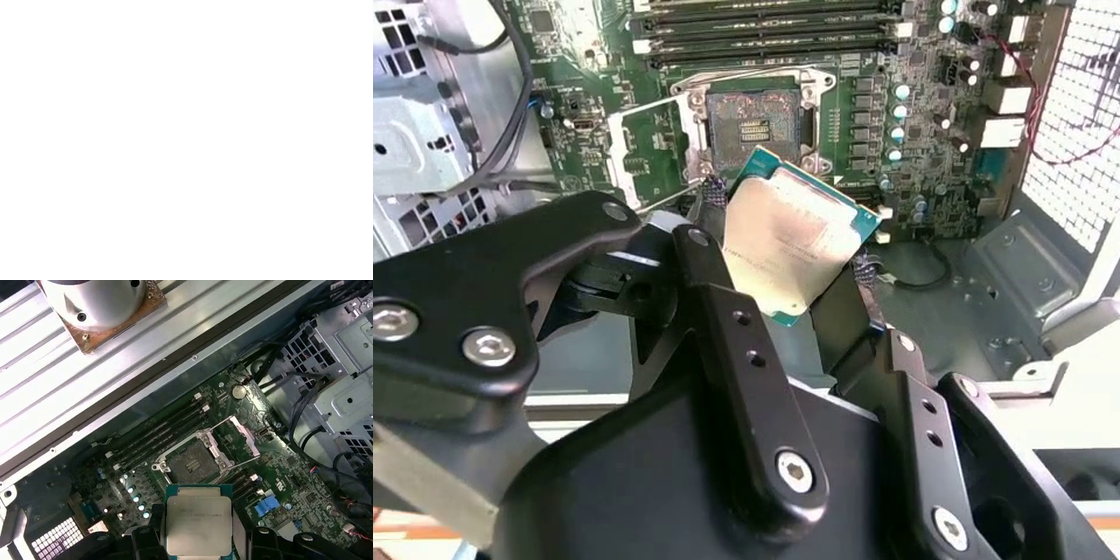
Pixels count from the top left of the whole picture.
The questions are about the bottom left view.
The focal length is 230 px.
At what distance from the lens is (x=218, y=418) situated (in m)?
0.334

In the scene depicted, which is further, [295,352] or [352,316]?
[295,352]

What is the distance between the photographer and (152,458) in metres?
0.331

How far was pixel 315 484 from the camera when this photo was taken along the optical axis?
326 mm

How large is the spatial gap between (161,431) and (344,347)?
245mm

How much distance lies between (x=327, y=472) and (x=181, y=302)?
0.343 meters

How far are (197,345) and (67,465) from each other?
0.216m

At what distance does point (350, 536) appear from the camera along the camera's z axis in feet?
1.051

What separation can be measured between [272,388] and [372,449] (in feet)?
0.490

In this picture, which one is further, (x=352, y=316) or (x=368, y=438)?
(x=368, y=438)

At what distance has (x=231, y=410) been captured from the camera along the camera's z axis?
0.335m

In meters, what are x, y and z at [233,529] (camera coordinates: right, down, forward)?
(0.030, 0.068, 0.146)

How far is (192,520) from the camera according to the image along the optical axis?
0.486 ft

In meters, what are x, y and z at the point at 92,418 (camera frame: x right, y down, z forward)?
(-0.075, -0.004, 0.186)

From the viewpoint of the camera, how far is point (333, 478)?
0.337 metres

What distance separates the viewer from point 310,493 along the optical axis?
324 millimetres

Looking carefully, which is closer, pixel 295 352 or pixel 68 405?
pixel 295 352
